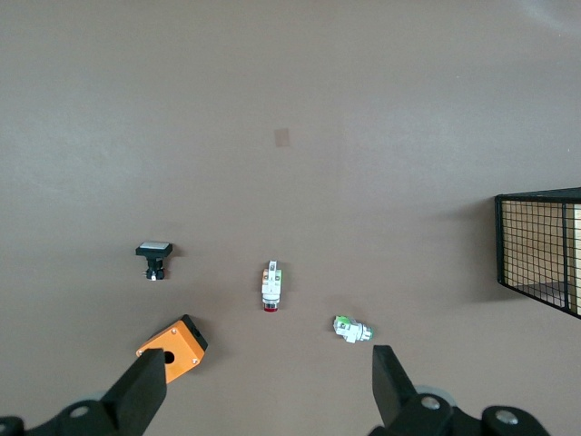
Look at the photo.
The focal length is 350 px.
Say which is nearer to the lens: the point at <405, 381> or the orange box at <184, 351>.
The point at <405, 381> is closer to the camera.
What's the spatial distance between the point at <134, 417> and the orange box at <184, 351>, in mm?
roughly 467 mm
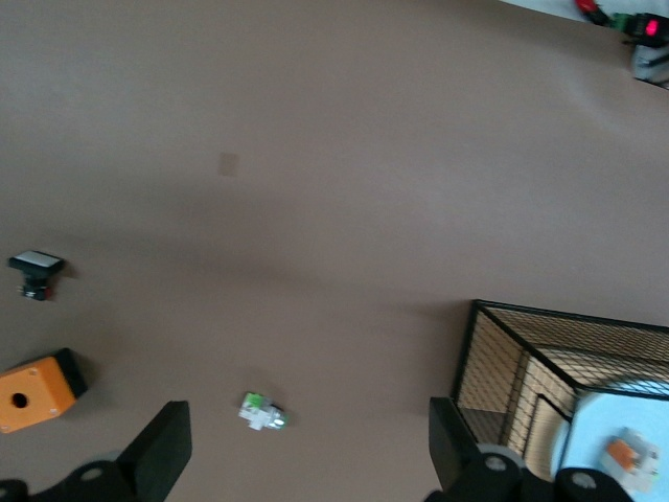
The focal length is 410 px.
Say which is nearer to the lens: the point at <514, 398> or the point at <187, 139>.
The point at <514, 398> is closer to the camera.
What's the spatial distance between the point at <514, 398> and the point at <569, 356>, in mm?
roughly 73 mm
